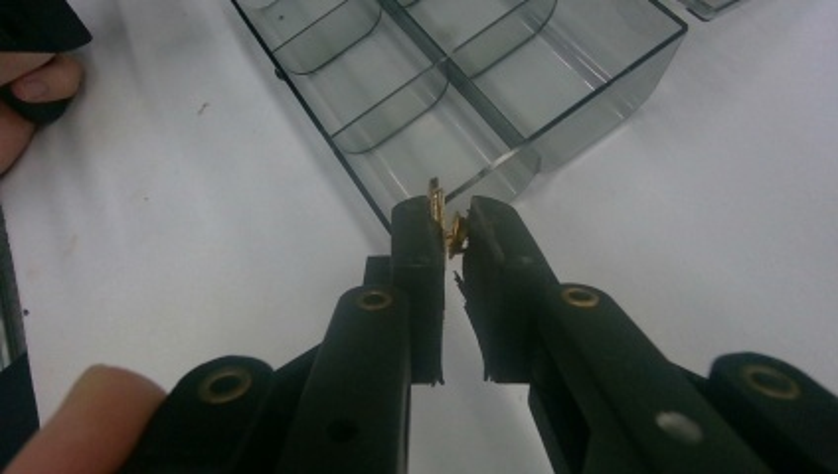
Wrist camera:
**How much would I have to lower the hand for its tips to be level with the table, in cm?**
6.7 cm

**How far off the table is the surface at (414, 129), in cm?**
0.0 cm

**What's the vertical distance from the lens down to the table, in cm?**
17.6 cm

